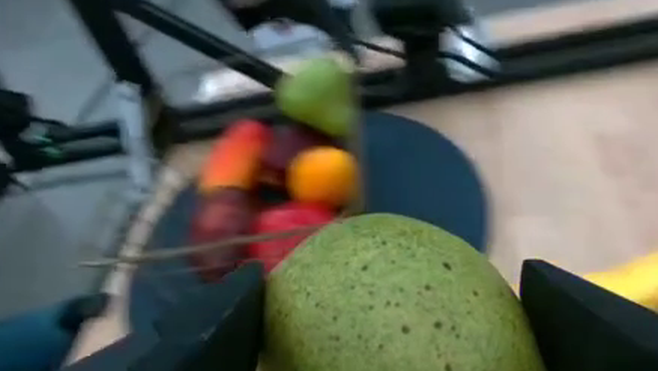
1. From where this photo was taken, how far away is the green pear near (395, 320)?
I'd say 8.2 cm.
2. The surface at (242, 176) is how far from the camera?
It's about 48.8 cm away.
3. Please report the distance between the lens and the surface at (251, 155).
Roughly 51.3 cm.
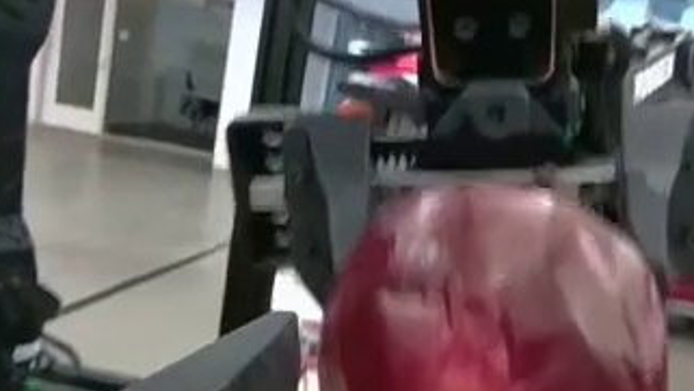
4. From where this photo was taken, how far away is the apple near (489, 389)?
I'd say 12.2 cm.
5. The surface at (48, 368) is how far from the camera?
It's about 73.5 cm away.
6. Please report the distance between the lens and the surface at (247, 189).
Roughly 25.2 cm.
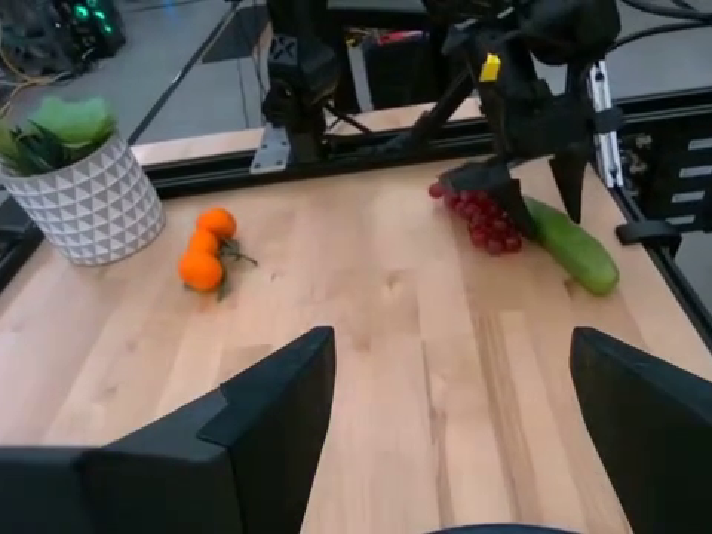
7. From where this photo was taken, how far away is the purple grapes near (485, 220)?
I'd say 49.2 cm.
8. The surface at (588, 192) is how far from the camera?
It's about 53.9 cm away.
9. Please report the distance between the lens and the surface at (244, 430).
Roughly 6.5 cm.
